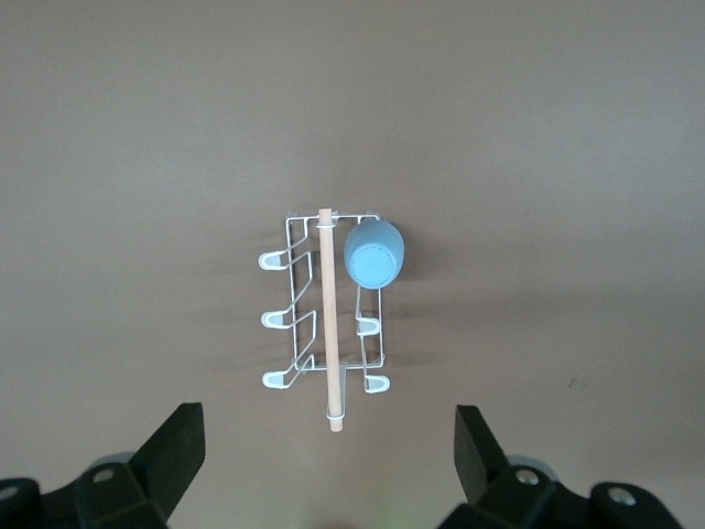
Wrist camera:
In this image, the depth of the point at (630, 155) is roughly 0.608 meters.
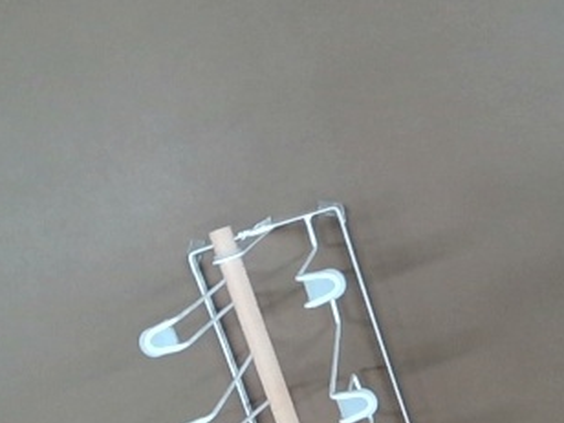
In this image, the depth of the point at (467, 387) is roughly 0.589 meters.
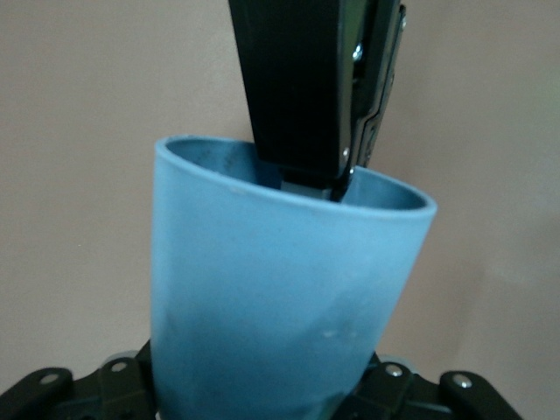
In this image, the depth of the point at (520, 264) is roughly 0.459 meters.
